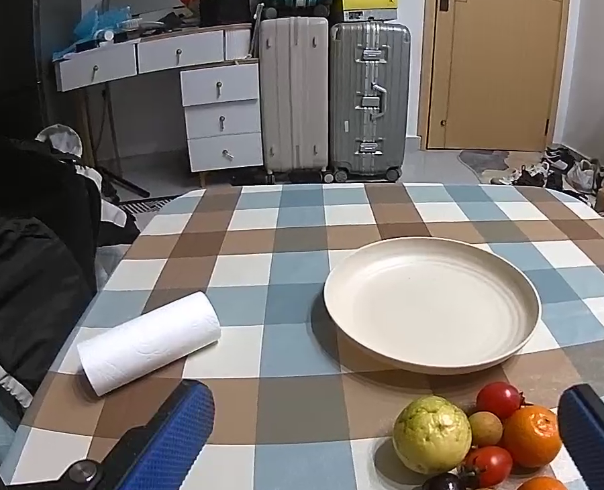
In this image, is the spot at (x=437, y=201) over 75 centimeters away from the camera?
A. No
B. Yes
A. No
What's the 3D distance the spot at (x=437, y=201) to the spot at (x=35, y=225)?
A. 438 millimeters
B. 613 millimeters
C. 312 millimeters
B. 613 millimeters
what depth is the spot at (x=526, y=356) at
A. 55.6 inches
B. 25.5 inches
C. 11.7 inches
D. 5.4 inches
C. 11.7 inches
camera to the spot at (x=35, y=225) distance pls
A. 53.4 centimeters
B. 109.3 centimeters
A. 53.4 centimeters
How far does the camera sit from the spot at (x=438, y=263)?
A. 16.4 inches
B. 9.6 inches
A. 16.4 inches
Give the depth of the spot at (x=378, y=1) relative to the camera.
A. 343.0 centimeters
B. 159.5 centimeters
B. 159.5 centimeters
